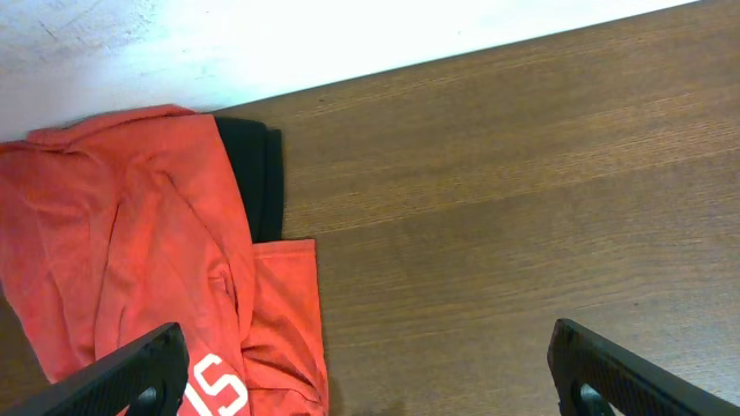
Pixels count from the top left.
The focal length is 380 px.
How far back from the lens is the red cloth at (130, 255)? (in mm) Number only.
335
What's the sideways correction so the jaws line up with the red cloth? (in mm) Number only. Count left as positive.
217
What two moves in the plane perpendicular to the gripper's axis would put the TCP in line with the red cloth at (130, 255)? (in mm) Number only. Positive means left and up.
217, -114
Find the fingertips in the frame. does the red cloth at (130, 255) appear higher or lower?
higher
